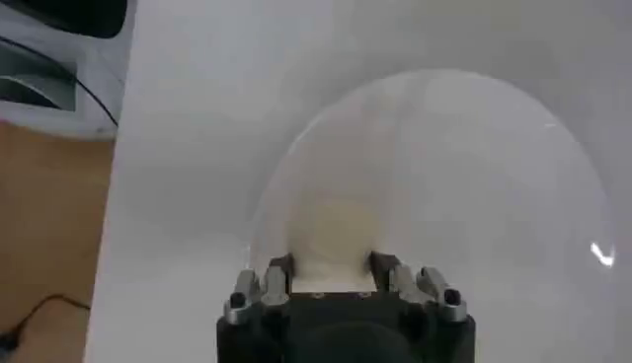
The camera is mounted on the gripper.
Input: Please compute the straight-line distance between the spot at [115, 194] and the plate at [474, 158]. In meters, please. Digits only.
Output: 0.293
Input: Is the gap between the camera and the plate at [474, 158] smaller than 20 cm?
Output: no
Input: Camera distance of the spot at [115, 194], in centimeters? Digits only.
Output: 24.4
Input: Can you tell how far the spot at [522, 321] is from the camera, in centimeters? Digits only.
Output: 28.3
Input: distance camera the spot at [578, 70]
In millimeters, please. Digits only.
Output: 294
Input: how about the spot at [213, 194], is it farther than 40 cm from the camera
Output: no
